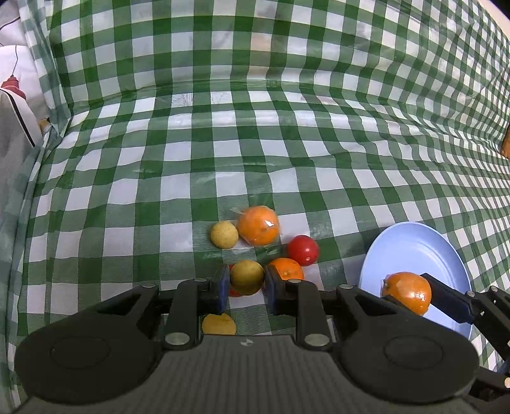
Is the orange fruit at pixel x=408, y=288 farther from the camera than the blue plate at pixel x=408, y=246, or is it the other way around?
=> blue plate
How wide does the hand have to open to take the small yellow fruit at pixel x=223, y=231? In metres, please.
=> 0.027
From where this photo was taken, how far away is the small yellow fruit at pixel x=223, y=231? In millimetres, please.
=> 216
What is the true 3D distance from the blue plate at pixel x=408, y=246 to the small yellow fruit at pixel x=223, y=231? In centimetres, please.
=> 22.2
